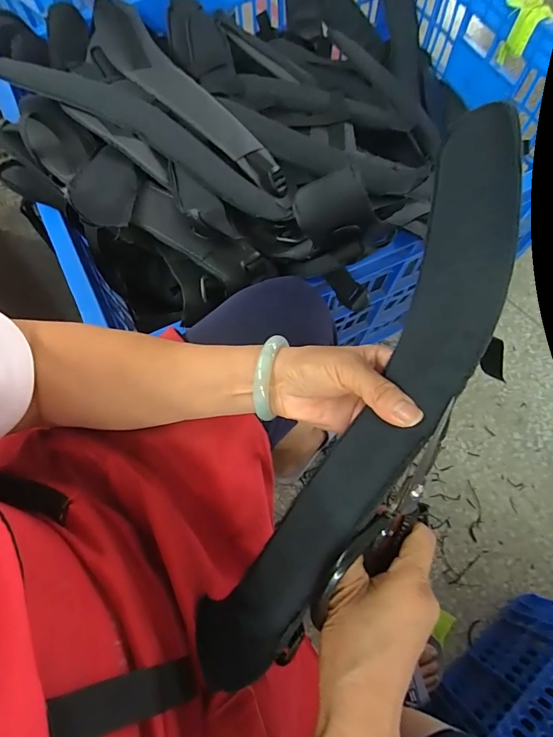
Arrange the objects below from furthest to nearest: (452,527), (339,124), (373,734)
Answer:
(452,527) > (339,124) > (373,734)

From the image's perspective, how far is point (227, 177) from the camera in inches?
18.83

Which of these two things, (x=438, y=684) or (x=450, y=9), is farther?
(x=450, y=9)

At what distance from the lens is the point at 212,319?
1.339 feet

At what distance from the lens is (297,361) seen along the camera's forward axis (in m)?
0.294

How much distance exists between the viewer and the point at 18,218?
1043 mm

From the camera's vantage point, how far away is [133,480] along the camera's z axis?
12.62 inches

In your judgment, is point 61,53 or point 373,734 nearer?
point 373,734

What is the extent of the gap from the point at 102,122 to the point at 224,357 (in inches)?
15.17

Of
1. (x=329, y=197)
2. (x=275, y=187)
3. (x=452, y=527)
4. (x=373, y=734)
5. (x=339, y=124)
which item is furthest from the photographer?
(x=452, y=527)

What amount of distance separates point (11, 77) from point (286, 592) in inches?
25.94

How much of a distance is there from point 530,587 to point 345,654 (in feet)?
2.179

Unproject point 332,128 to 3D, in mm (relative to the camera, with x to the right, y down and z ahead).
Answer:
(89, -386, 636)

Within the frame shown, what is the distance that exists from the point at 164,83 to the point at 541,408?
89.3cm

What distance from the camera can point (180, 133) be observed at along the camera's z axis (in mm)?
504

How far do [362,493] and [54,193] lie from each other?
51.1 cm

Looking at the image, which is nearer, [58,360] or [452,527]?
[58,360]

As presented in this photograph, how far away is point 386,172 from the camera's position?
573 mm

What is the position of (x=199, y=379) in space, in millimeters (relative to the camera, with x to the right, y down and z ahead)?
(-61, 9, 315)

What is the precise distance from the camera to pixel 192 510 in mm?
373

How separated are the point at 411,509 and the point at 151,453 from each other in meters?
0.221

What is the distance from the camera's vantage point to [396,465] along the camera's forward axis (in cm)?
25.5

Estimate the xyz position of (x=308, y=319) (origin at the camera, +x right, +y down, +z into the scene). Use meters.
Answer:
(0.033, -0.050, 0.406)
